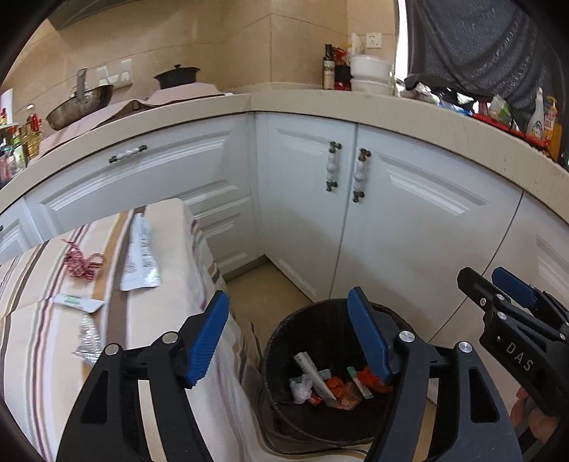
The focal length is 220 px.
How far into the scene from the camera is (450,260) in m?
0.32

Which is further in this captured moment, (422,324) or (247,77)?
(247,77)

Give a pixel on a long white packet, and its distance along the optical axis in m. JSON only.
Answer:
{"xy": [139, 259], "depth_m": 0.197}

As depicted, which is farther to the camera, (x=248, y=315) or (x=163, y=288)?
(x=248, y=315)

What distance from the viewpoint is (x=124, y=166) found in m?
0.46

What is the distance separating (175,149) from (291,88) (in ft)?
1.67

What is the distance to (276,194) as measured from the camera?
2.371ft

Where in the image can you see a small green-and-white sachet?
(78, 302)

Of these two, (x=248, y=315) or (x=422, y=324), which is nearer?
(x=422, y=324)

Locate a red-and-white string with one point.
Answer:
[84,265]

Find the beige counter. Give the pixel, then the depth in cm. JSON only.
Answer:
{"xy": [320, 103], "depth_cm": 39.9}

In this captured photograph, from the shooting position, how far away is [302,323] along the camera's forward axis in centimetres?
38.3

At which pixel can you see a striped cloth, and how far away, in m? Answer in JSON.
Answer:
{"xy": [169, 320], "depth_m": 0.165}

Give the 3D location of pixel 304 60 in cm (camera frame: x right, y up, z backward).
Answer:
(6.8, 72.7, -66.9)

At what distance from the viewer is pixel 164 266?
0.724 feet

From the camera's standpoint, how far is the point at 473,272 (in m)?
0.11

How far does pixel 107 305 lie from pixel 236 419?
0.597 ft

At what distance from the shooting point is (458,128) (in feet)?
0.69

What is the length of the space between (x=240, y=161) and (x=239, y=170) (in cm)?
3.4

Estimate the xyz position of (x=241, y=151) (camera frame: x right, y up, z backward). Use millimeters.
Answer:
(-157, 293, -685)

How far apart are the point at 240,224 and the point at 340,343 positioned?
595mm

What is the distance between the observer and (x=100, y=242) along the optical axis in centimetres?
25.3
